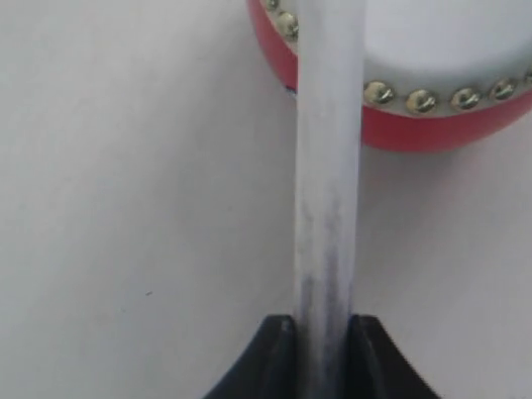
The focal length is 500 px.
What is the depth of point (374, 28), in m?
0.154
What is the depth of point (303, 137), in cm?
12.0
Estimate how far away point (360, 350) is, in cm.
9.8
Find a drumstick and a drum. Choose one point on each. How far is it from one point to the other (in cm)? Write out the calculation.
Drumstick: pixel (330, 24), depth ≈ 11.3 cm
Drum: pixel (458, 68), depth ≈ 15.4 cm
Offset across the image ≈ 4.0 cm
Depth offset = 15.4 − 11.3 = 4.1 cm
Straight-line distance = √(offset across the image² + depth offset²) = √(4.0² + 4.1²) = 5.7 cm
